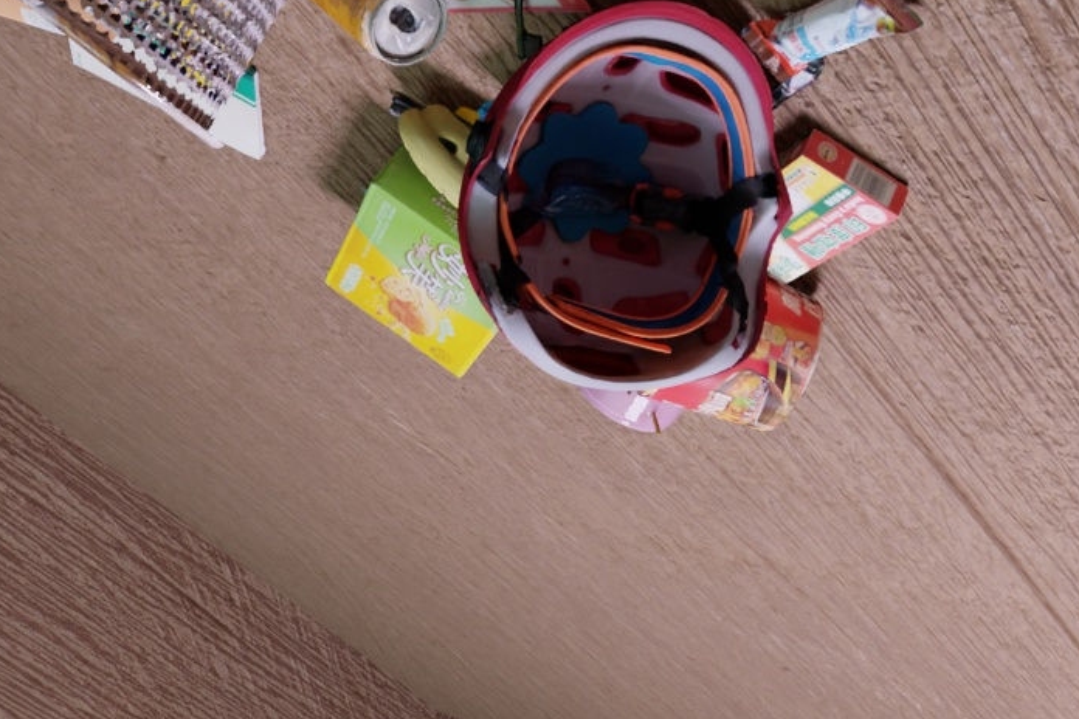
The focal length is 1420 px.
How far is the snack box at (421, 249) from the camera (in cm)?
123.9
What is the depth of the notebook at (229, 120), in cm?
129.5
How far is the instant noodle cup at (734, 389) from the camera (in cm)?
107.4
